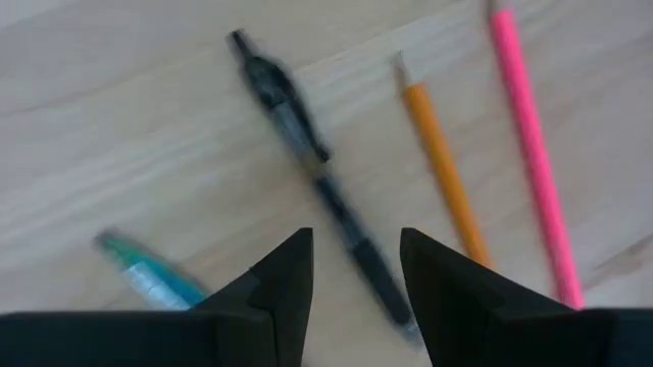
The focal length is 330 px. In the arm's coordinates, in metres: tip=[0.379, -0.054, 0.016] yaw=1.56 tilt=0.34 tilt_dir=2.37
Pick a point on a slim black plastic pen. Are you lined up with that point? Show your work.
Slim black plastic pen: at (318, 182)
Going straight down, the gripper lands at: (346, 232)
Gap right in the image ≈ -0.010 m
Gap up in the image ≈ 0.019 m
Image right, in the arm's axes = (cos(yaw), sin(yaw)) = (cos(1.56), sin(1.56)) = (0.011, 1.000)
Image up, in the arm's axes = (-sin(yaw), cos(yaw)) = (-1.000, 0.011)
Move = gap right · image right + gap up · image up = -0.010 · (0.011, 1.000) + 0.019 · (-1.000, 0.011) = (-0.019, -0.010) m
Goal = tip + move = (0.379, -0.054) + (-0.019, -0.010) = (0.360, -0.064) m
Distance to move = √((-0.019)² + (-0.010)²) = 0.021 m
Lined up (within 0.02 m)? 0.021 ≥ 0.02, so no
